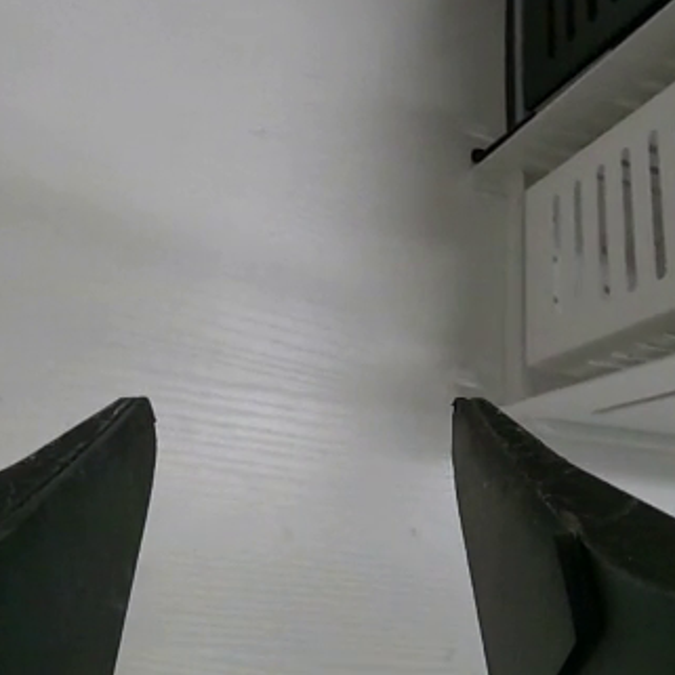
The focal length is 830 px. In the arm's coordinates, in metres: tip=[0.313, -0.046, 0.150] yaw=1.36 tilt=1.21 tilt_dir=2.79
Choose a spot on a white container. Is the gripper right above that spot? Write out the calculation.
White container: at (661, 253)
Spot straight below the gripper: (167, 490)
Offset right in the picture ≈ 0.130 m
Offset up in the picture ≈ 0.066 m
Picture right, in the arm's axes = (cos(yaw), sin(yaw)) = (cos(1.36), sin(1.36)) = (0.209, 0.978)
Picture up, in the arm's axes = (-sin(yaw), cos(yaw)) = (-0.978, 0.209)
Move = offset right * picture right + offset up * picture up = 0.130 * (0.209, 0.978) + 0.066 * (-0.978, 0.209) = (-0.037, 0.141) m
Target = tip + move = (0.313, -0.046) + (-0.037, 0.141) = (0.276, 0.095) m
Distance to move = sqrt((-0.037)^2 + 0.141^2) = 0.146 m
Lined up (within 0.02 m)? 0.146 >= 0.02, so no
